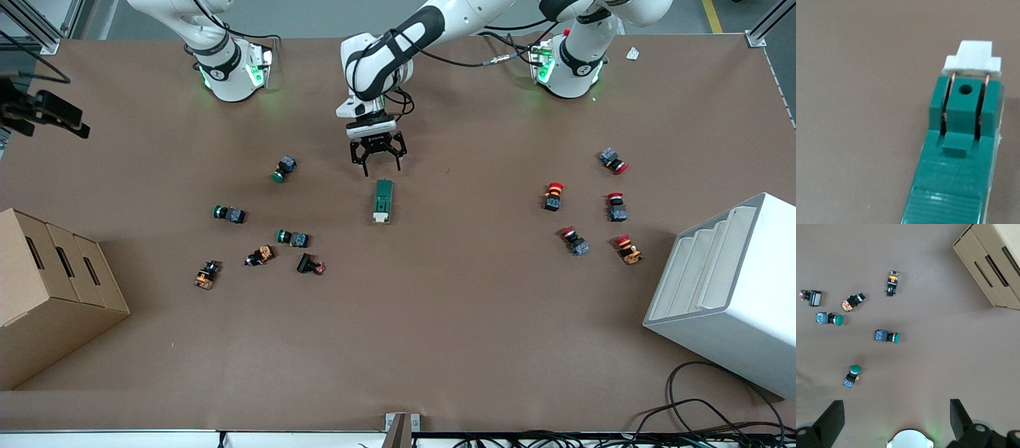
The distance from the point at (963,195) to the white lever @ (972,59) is 92 mm.
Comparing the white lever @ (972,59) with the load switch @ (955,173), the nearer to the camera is the load switch.
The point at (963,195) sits 172 mm from the camera.
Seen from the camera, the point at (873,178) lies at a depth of 227 mm.
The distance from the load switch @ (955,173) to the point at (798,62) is 214 mm.
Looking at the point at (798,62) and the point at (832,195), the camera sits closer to the point at (832,195).
